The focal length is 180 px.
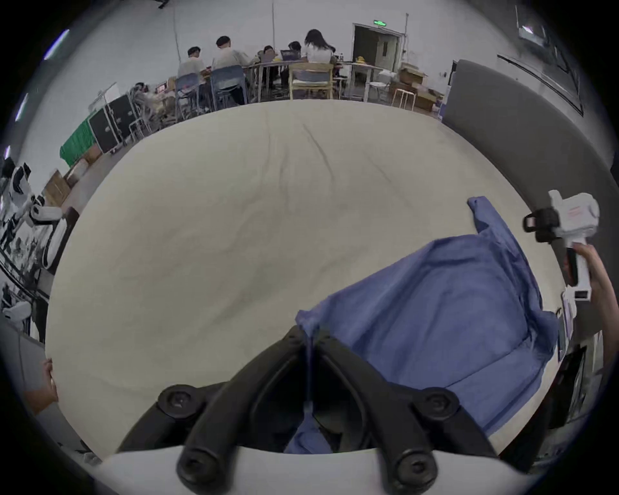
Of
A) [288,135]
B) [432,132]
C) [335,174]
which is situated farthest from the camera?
[432,132]

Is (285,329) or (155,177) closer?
(285,329)

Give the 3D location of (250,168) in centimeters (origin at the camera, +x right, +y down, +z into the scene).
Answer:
(-13.6, -18.6, 38.7)

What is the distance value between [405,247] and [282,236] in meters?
0.199

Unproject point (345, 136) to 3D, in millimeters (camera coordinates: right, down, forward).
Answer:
(110, -346, 491)

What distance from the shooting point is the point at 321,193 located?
336 mm

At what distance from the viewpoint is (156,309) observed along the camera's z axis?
20.8 centimetres

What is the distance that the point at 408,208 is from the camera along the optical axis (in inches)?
12.72

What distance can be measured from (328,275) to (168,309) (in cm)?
24.6

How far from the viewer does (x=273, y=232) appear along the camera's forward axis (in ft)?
0.940

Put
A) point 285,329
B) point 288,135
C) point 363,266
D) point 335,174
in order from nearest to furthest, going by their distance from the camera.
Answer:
point 285,329, point 363,266, point 335,174, point 288,135

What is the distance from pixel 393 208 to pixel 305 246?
18.8cm

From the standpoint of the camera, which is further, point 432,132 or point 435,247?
point 432,132

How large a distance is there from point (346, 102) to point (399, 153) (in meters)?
0.629

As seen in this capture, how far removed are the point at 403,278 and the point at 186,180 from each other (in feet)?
1.650

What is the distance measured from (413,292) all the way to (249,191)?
12.98 inches

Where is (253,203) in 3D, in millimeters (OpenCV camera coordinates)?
(-104, -83, 323)

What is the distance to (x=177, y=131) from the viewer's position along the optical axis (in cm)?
65.3

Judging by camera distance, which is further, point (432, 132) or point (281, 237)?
point (432, 132)

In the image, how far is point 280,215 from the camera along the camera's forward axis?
0.307 metres

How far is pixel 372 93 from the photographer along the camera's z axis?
3.058 meters

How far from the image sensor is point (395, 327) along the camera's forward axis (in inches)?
6.81

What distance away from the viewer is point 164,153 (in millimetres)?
501
